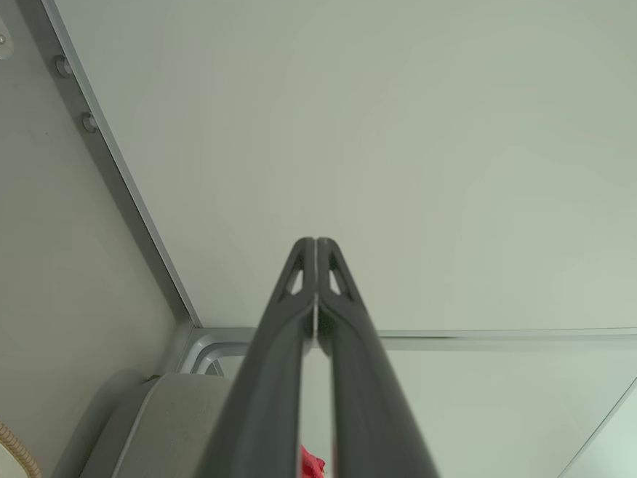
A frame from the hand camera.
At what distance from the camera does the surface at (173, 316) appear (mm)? 956 mm.
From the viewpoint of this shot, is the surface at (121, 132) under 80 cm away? yes
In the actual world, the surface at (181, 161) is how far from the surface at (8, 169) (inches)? Best guess: 10.2 in.
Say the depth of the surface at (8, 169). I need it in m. The camera is 0.496 m from the surface at (8, 169).
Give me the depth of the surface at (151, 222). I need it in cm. About 73.4 cm.
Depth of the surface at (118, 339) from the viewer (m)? Estimated at 0.732 m.
